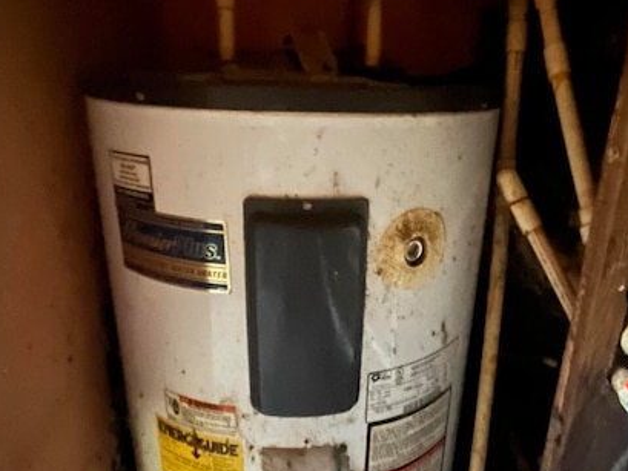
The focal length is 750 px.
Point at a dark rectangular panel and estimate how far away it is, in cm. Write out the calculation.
Pixel: (304, 303)
Endpoints: (303, 415), (306, 200)
Size in the image = √((306 - 303)² + (415 - 200)²) = 215 px
Physical size ≈ 27.5 cm
Distance from the camera = focal length × physical size / size in the image = 750 × 27.5 / 215 = 95.9 cm
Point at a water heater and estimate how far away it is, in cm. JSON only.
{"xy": [290, 335], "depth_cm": 98.0}
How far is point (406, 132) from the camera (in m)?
0.92
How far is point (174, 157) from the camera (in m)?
0.93
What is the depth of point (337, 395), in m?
1.03
